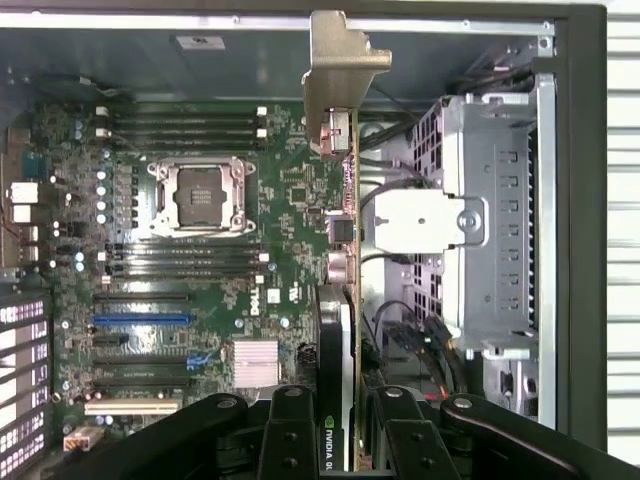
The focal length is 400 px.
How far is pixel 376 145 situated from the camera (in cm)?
39.3

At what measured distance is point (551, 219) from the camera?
0.775 ft

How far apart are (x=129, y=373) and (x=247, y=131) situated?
0.26 meters

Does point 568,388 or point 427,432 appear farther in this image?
point 568,388

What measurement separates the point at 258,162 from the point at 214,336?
0.564 ft

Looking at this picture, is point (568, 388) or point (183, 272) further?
point (183, 272)

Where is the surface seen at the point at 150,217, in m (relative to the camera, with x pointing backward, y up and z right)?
(-0.373, 0.026, -0.160)

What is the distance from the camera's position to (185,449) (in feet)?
0.28

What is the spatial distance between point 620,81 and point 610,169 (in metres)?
0.09

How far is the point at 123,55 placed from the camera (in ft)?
0.91

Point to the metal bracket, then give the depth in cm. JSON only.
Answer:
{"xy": [340, 60], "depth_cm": 11.6}

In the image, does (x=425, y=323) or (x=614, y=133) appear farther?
(x=614, y=133)

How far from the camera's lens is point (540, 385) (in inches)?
9.33

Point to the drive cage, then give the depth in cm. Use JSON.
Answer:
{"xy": [490, 221], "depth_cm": 30.2}

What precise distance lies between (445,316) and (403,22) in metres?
0.21

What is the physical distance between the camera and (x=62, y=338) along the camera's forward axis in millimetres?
373

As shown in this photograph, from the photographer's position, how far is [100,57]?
281 mm

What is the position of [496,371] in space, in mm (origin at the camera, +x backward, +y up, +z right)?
(-301, -98, 137)

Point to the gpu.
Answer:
(345, 235)

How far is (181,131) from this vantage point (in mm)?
374
